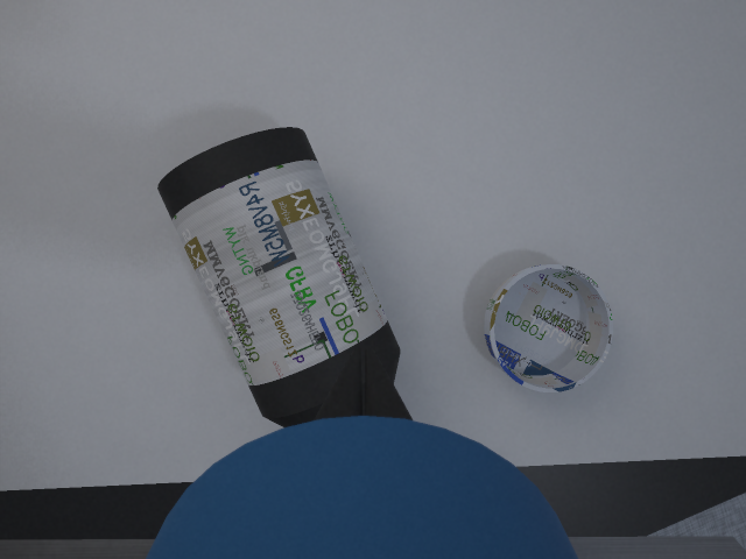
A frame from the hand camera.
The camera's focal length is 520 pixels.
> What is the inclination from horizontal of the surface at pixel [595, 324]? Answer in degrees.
79
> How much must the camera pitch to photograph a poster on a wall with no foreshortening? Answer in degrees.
84
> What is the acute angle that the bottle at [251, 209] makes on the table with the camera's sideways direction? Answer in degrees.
66
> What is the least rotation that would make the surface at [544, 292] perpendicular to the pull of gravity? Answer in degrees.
0
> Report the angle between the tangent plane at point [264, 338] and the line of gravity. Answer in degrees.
62
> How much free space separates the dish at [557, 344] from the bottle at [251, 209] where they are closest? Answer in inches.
2.0
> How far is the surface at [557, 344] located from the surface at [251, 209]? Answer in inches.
7.2
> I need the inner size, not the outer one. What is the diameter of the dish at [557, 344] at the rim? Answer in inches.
2.4
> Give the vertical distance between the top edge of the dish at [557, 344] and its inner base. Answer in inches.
0.7
